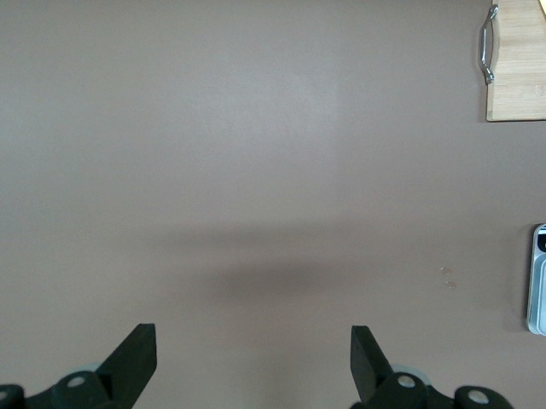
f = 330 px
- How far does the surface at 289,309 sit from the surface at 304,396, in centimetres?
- Estimated: 17.8 cm.
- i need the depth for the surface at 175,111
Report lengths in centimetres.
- 53.7 cm or so.
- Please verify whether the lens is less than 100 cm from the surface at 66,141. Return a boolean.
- true
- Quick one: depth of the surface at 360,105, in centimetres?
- Roughly 54.1 cm from the viewpoint.
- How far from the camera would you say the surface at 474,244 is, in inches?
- 22.9 in.
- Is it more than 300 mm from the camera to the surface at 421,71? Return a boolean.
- true
